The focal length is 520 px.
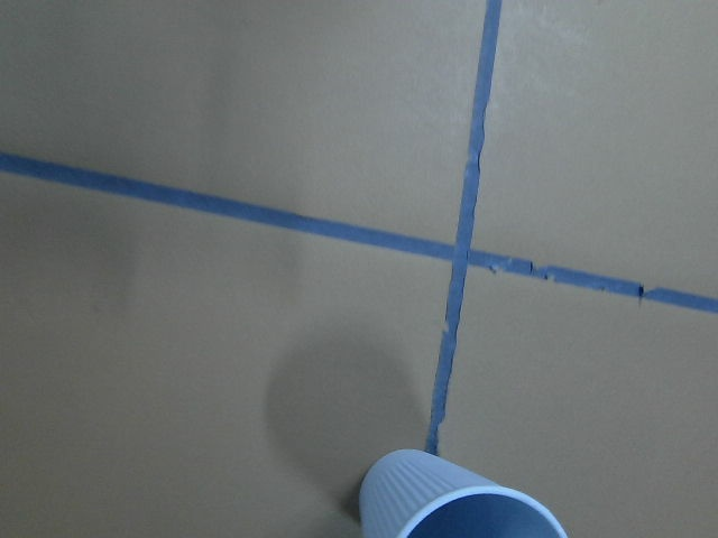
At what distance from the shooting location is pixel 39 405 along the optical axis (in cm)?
27.0

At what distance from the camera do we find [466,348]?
1.034 ft

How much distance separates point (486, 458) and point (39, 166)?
30.1 centimetres

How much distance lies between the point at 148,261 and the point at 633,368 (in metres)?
0.302

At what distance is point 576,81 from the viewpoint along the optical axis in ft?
1.117

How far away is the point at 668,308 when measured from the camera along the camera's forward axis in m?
0.342

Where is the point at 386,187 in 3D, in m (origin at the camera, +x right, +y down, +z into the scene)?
(0.016, -0.051, 0.312)

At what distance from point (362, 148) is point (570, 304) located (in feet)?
0.533

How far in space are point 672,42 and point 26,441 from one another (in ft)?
1.529

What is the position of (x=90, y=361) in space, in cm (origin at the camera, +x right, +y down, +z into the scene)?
(-14.2, 4.7, 27.6)

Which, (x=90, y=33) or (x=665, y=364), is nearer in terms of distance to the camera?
(x=90, y=33)

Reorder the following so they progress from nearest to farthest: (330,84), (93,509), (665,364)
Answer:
(93,509), (330,84), (665,364)

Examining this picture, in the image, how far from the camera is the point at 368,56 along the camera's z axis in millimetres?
315

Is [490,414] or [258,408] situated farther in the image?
[490,414]

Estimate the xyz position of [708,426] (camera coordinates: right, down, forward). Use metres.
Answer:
(0.230, 0.102, 0.342)

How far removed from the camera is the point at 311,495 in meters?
0.293

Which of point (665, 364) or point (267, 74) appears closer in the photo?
point (267, 74)

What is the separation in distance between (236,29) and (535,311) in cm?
24.6

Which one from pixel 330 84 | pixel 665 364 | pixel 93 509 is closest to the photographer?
pixel 93 509

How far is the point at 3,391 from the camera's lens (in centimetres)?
26.7

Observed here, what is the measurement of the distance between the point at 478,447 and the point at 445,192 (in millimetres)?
156

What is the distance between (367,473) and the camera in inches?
11.68

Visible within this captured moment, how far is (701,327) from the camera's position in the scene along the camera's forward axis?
0.346 metres
